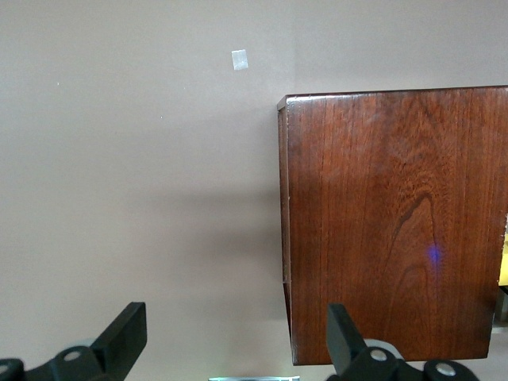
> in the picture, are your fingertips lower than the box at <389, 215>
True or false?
True.
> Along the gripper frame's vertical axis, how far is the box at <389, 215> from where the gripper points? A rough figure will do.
Go 0.02 metres up.
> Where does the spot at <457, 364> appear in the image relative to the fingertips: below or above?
In the image, the spot at <457, 364> is below the fingertips.
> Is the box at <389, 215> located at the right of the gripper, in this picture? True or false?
true
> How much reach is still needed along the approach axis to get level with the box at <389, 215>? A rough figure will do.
Still 0.19 metres.
